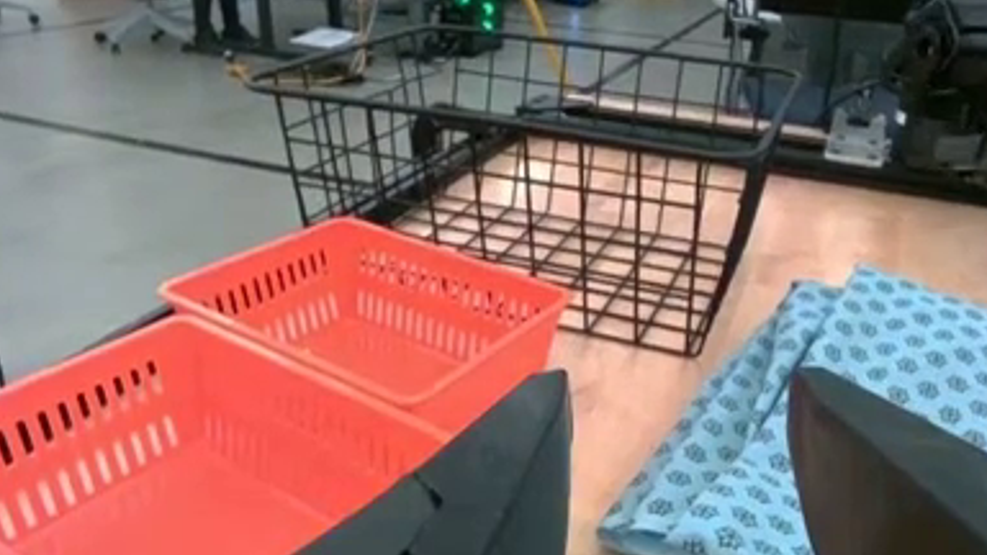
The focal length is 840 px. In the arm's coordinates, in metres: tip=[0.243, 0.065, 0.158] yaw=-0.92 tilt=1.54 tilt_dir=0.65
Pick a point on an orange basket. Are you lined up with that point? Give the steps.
Orange basket: at (173, 458)
Spot straight below the gripper: below the image
Error right in the image ≈ -0.189 m
Error up in the image ≈ 0.204 m
Image right, in the arm's axes = (cos(yaw), sin(yaw)) = (cos(-0.92), sin(-0.92)) = (0.606, -0.796)
Image up, in the arm's axes = (-sin(yaw), cos(yaw)) = (0.796, 0.606)
Move = error right * image right + error up * image up = -0.189 * (0.606, -0.796) + 0.204 * (0.796, 0.606) = (0.048, 0.274) m
Target = tip + move = (0.243, 0.065) + (0.048, 0.274) = (0.291, 0.339) m
Length of the move = sqrt(0.048^2 + 0.274^2) = 0.278 m
Lined up (within 0.02 m)? 0.278 >= 0.02, so no
